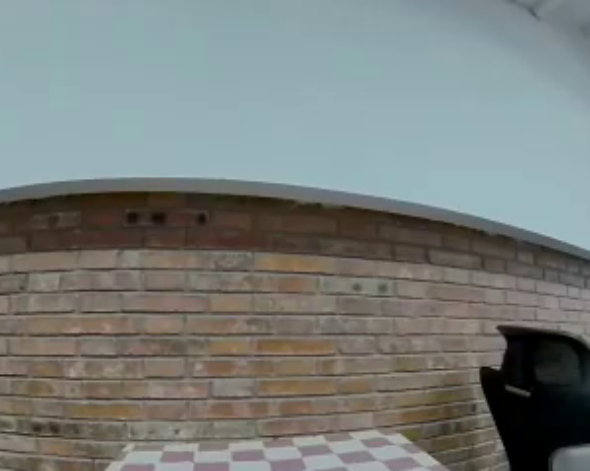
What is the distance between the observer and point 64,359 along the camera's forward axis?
26.70 inches

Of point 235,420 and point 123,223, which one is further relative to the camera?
point 123,223

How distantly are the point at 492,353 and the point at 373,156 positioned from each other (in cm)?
79.4

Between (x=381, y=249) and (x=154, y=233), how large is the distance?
2.131 feet

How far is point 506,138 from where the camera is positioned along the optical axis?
967 mm

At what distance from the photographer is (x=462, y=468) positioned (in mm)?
736

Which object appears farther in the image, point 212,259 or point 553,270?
point 553,270

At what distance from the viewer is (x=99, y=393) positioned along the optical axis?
667 mm

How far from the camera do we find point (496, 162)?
0.93 meters

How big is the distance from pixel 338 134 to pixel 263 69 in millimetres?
279

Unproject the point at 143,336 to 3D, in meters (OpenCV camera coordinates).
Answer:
(-0.411, 0.244, 0.730)

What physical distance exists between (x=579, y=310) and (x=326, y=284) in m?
1.25

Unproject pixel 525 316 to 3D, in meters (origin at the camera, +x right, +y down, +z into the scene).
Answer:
(0.903, 0.261, 0.942)

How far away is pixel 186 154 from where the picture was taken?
0.74m

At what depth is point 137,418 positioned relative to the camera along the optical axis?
0.66 meters

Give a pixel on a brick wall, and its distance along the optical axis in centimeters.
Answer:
(196, 318), 76.3 centimeters

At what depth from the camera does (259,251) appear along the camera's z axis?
838mm

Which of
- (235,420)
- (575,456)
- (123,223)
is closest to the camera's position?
(575,456)
